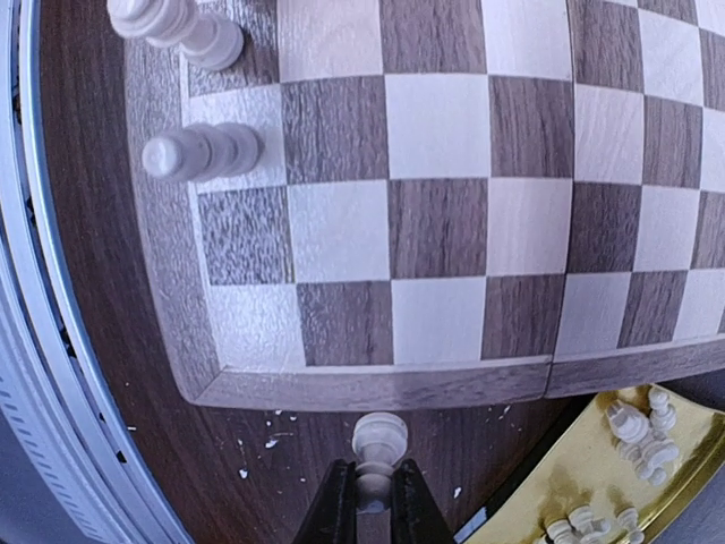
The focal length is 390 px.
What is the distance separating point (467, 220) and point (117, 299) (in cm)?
15.3

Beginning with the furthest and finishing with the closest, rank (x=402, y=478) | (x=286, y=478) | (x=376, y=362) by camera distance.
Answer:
1. (x=286, y=478)
2. (x=376, y=362)
3. (x=402, y=478)

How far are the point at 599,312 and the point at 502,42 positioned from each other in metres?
0.095

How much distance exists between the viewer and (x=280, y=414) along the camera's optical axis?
16.6 cm

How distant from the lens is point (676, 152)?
99mm

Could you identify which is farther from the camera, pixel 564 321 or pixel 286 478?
pixel 286 478

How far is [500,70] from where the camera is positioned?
0.097 meters

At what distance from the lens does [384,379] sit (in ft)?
0.423

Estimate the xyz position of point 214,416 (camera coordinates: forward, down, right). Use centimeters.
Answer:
(16.9, 7.2, -7.5)

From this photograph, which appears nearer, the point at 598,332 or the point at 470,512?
the point at 598,332

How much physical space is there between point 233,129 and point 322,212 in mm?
35

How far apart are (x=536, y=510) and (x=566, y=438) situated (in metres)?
0.065

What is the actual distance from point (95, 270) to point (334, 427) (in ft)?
0.438

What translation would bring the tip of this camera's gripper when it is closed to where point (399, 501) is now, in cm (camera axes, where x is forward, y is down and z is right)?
(-2.0, -0.5, 0.5)

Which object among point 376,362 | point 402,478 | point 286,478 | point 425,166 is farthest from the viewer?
point 286,478

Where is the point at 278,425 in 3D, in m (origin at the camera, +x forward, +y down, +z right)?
(0.169, 0.074, -0.043)

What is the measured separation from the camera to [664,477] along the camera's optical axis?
0.148 metres

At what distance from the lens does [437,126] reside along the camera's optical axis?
0.337ft

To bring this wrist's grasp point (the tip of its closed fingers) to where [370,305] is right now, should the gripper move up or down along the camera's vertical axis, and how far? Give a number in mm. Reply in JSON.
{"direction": "up", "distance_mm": 43}

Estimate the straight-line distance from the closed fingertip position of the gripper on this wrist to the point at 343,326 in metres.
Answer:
0.048

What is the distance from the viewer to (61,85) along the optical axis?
11.9 cm

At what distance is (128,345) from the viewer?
158 mm

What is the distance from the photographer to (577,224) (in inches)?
4.32

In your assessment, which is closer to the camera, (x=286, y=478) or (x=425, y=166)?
(x=425, y=166)

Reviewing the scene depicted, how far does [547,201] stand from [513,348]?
0.051m

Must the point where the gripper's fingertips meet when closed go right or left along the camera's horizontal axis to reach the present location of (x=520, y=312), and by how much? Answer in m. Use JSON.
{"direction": "right", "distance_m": 0.048}

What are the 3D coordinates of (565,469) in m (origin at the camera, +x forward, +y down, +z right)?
(0.177, 0.113, 0.112)
